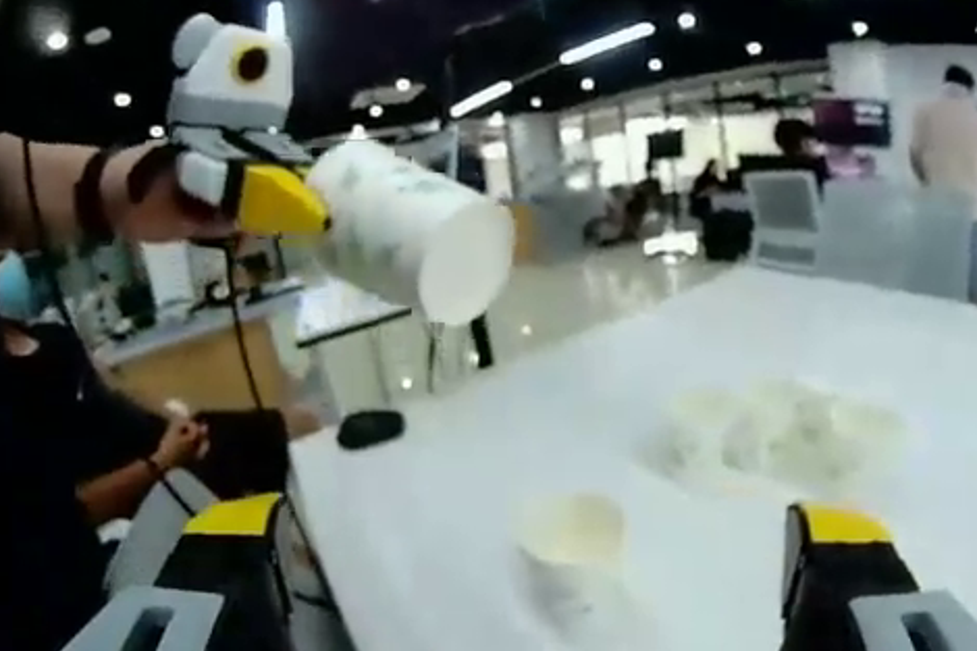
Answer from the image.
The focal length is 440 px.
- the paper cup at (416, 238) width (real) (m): 0.051
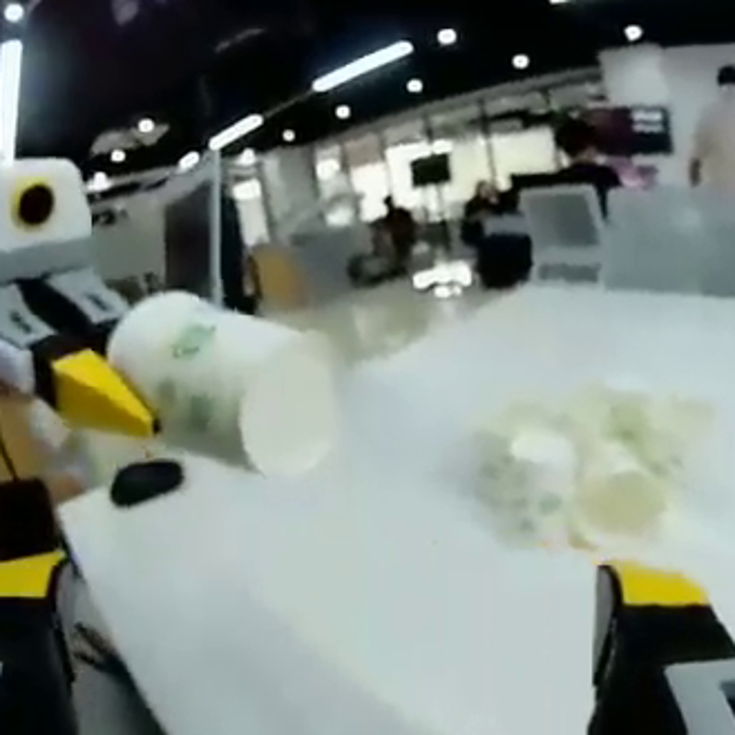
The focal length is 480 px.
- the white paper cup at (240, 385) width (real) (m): 0.052
